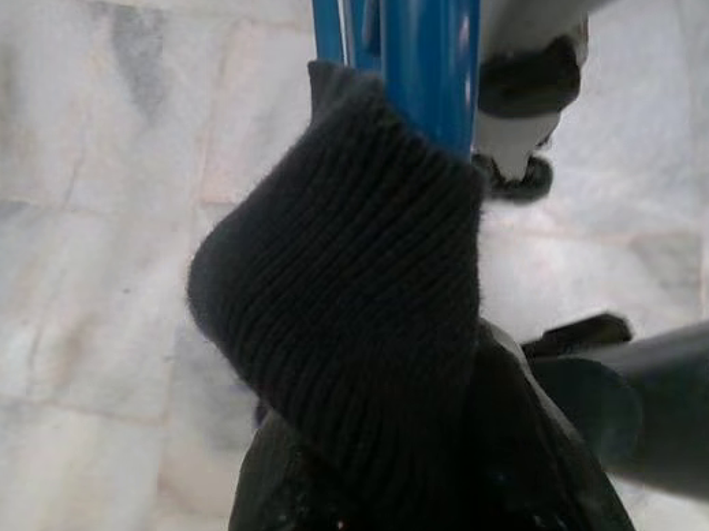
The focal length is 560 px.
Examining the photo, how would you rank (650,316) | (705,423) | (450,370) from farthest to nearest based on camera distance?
1. (650,316)
2. (705,423)
3. (450,370)

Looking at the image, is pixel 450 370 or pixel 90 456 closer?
pixel 450 370

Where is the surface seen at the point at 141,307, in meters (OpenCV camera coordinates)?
(-0.292, 0.059, 0.746)

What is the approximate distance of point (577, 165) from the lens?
0.74m

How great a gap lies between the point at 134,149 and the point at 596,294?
657 millimetres

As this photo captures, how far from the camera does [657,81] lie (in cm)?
74.4

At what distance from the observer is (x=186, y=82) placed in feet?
2.56

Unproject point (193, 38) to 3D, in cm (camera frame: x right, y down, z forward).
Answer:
(-23.1, -32.4, 78.8)

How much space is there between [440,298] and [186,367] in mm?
723

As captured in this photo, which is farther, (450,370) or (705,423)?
(705,423)

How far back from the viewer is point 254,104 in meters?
0.77

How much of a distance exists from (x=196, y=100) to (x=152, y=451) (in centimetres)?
48.6

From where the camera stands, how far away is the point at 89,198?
0.77 metres

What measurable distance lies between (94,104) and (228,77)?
19.9 cm

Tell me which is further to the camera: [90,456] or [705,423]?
[90,456]

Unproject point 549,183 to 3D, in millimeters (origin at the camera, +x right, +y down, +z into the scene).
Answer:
(253, -106, 725)

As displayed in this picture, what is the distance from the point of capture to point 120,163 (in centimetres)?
77.3

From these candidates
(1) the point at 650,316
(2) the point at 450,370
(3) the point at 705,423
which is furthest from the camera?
(1) the point at 650,316

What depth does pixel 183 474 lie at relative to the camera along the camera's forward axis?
0.72 m

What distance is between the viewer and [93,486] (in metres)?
0.73

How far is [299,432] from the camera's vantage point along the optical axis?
0.06 m

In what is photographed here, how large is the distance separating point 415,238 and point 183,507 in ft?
2.51

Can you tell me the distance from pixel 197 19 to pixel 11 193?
1.196 ft
